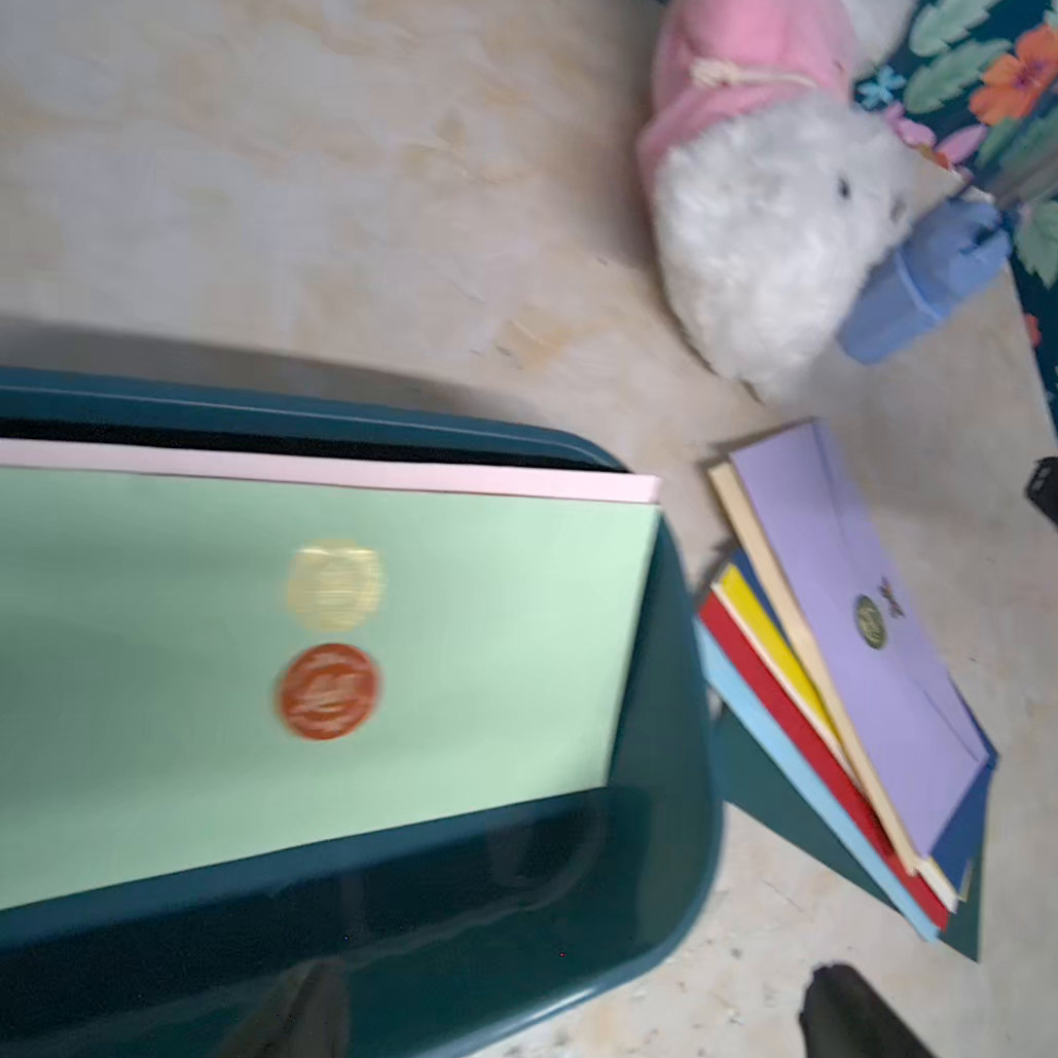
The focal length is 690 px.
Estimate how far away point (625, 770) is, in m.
0.267
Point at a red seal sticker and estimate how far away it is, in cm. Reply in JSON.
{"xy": [325, 692], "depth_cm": 19.4}
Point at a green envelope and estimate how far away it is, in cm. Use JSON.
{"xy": [31, 636], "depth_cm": 15.3}
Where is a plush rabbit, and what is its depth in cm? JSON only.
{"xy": [777, 174], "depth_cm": 29.4}
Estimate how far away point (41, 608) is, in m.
0.152
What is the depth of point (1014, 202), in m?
0.697
